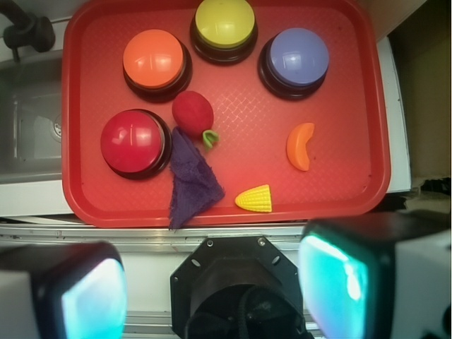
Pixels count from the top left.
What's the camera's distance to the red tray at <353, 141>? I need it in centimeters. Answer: 30.0
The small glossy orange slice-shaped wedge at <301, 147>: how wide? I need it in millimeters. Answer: 25
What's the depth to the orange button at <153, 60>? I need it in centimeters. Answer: 26.3
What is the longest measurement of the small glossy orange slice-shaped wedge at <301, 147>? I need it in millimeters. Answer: 55
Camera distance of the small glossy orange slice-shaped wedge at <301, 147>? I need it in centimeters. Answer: 28.3
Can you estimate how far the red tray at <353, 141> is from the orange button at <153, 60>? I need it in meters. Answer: 0.271
